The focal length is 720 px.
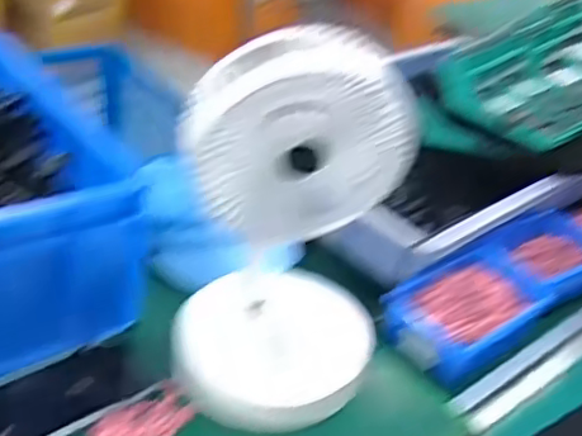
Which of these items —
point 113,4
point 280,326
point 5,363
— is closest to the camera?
point 5,363

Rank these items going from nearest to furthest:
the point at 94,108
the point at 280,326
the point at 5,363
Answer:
the point at 5,363 → the point at 280,326 → the point at 94,108

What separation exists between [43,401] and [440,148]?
1.888 ft

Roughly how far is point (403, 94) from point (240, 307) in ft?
0.809

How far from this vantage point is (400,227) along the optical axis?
2.400ft

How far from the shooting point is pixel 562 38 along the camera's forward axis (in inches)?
38.86

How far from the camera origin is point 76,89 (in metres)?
2.179

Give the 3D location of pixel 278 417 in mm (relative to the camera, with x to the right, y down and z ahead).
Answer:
(-10, 157, 563)

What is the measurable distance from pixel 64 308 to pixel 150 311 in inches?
4.28

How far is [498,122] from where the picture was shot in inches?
33.92

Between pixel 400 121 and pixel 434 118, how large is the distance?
1.399ft

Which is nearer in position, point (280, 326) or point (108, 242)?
point (108, 242)

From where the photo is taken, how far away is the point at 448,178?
3.018 feet

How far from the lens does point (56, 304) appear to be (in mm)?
569

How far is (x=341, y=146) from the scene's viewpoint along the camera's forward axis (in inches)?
20.85

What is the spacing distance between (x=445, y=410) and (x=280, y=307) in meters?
0.167

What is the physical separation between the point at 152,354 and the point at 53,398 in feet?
0.306

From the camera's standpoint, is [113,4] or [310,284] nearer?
[310,284]

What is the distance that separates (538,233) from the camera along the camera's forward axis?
78.8cm

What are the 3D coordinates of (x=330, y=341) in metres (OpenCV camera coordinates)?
(0.034, 0.106, 0.617)

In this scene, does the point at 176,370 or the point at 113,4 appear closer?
the point at 176,370

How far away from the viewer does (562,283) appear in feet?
2.259

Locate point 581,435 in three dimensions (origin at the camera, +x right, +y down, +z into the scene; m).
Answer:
(0.255, 0.191, 0.640)
